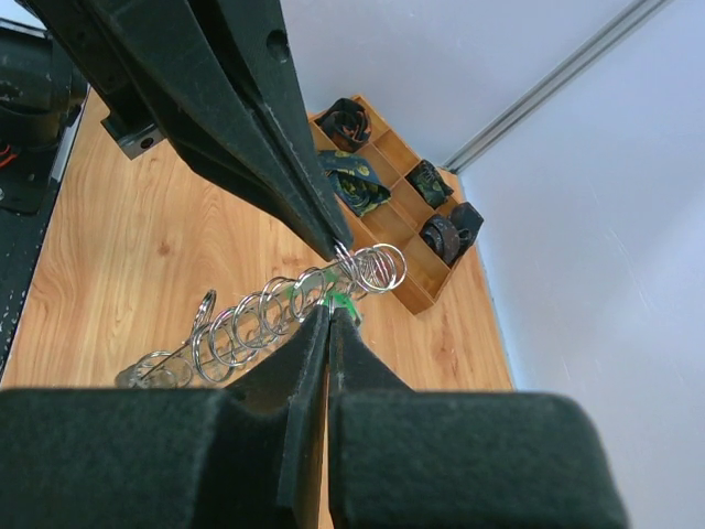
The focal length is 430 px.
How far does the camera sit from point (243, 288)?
0.538 m

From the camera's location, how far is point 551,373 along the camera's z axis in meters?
0.722

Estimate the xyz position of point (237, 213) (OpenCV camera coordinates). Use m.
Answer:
(-0.152, -0.066, 0.584)

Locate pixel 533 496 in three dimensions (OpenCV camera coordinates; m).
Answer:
(0.013, 0.016, 0.029)

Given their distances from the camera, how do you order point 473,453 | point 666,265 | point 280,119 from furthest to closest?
point 666,265, point 280,119, point 473,453

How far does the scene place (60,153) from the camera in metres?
0.479

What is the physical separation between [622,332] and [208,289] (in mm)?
601

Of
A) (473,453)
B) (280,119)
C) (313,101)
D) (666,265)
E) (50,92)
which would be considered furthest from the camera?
(313,101)

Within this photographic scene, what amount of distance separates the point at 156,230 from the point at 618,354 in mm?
674

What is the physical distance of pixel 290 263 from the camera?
0.596m

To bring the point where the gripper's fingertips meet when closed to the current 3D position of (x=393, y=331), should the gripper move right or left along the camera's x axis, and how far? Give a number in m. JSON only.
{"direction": "right", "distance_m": 0.074}

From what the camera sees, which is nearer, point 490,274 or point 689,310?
point 689,310

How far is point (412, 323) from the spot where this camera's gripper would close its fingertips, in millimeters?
545

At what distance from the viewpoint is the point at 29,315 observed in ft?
1.297

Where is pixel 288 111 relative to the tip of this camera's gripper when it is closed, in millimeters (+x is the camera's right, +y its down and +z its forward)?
(-14, -69, -6)

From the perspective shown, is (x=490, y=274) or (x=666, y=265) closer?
(x=666, y=265)

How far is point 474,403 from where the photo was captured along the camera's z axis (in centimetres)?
3.3

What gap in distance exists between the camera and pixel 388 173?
2.470 feet

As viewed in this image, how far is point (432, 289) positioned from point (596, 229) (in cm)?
29.1

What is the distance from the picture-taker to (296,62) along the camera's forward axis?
758 mm

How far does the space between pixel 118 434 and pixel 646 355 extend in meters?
0.742

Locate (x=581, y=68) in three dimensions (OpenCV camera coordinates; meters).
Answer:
(0.434, -0.360, 0.793)

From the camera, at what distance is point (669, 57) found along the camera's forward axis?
672 mm

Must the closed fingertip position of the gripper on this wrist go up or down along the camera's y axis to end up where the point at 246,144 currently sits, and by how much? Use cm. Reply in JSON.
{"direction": "up", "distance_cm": 5.8}

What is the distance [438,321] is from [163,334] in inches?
17.08

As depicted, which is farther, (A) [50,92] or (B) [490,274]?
(B) [490,274]

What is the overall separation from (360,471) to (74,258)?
0.501m
